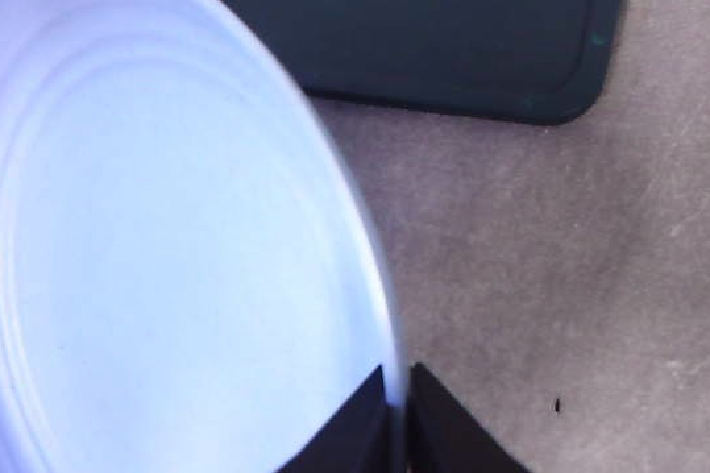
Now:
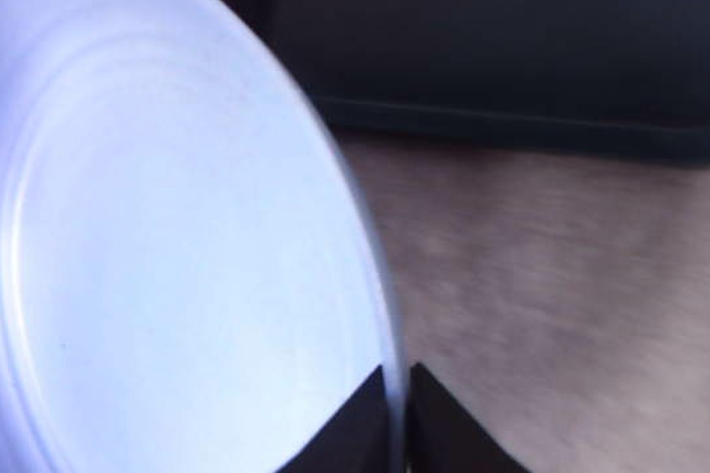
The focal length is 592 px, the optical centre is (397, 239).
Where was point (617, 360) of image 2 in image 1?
[489, 257]
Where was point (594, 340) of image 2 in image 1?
[474, 244]
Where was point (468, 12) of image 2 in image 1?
[391, 10]
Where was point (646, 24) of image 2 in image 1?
[516, 28]
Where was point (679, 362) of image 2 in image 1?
[531, 256]
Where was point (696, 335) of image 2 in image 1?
[543, 236]
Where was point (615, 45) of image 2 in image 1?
[496, 40]
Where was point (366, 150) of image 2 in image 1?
hidden
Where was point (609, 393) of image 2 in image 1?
[483, 281]
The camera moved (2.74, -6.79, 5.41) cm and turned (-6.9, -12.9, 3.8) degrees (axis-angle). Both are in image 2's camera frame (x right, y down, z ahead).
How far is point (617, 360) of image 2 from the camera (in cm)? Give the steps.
Same point in image 1: (489, 257)
Lens distortion: small
Without the rotation = (489, 257) rotated by (6.9, 12.9, -3.8) degrees = (632, 173)
Shift in y = 173 − 360 = -187 px
Pixels from centre = 173 − 239 = -66 px
Depth = (focal length × move down − pixels from centre × move ahead) ÷ shift = (592 × (-6.79) − (-66) × 5.41) ÷ (-187) = (-4019.68 − (-357.06)) ÷ (-187) = -3662.62 ÷ (-187) = 19.6 cm
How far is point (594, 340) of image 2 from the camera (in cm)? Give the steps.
Same point in image 1: (474, 244)
Lens distortion: small
Without the rotation = (474, 244) rotated by (6.9, 12.9, -3.8) degrees = (615, 160)
Shift in y = 160 − 340 = -180 px
Pixels from centre = 160 − 239 = -79 px
Depth = (focal length × move down − pixels from centre × move ahead) ÷ shift = (592 × (-6.79) − (-79) × 5.41) ÷ (-180) = (-4019.68 − (-427.39)) ÷ (-180) = -3592.29 ÷ (-180) = 20.0 cm
